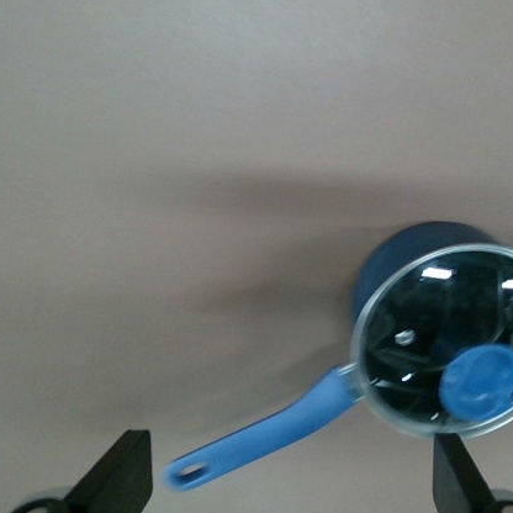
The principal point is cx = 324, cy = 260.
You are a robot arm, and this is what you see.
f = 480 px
<question>In centimeters, what are the coordinates of the handle in a camera-aligned frame (x right, y down, z forward) whose origin is the gripper's fingertip point?</question>
<answer>(-3.6, 7.0, 21.1)</answer>
